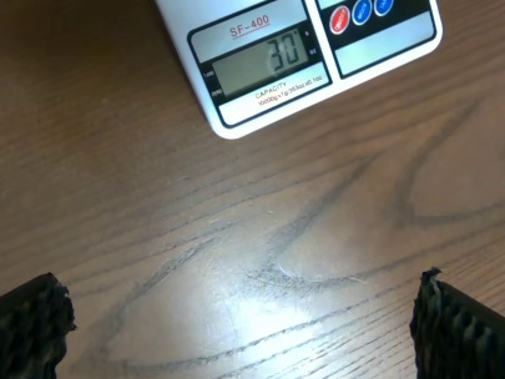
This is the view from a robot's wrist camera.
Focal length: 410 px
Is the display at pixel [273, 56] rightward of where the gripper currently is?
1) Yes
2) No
1)
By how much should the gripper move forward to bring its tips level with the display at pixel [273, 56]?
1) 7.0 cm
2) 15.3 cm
2)
